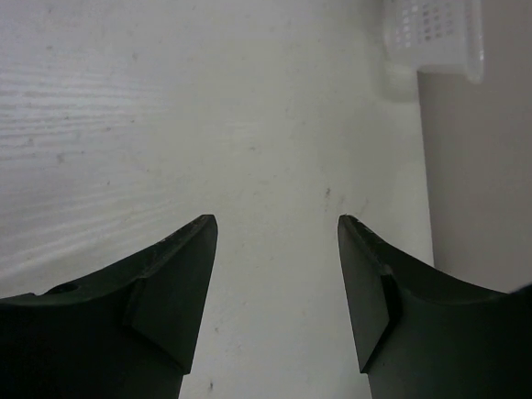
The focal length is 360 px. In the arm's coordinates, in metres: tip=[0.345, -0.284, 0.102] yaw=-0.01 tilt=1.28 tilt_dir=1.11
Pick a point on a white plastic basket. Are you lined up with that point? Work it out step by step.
White plastic basket: at (433, 31)
Going straight down, the gripper lands at: (155, 227)
Gap right in the picture ≈ 0.327 m
Gap up in the picture ≈ 0.253 m
Picture right, in the arm's axes = (cos(yaw), sin(yaw)) = (cos(-0.01), sin(-0.01)) = (1.000, -0.010)
Picture up, in the arm's axes = (-sin(yaw), cos(yaw)) = (0.010, 1.000)
Move = gap right · picture right + gap up · picture up = 0.327 · (1.000, -0.010) + 0.253 · (0.010, 1.000) = (0.330, 0.250) m
Target = tip + move = (0.345, -0.284) + (0.330, 0.250) = (0.675, -0.034) m
Distance to move = √(0.330² + 0.250²) = 0.414 m
Lined up (within 0.02 m)? 0.414 ≥ 0.02, so no
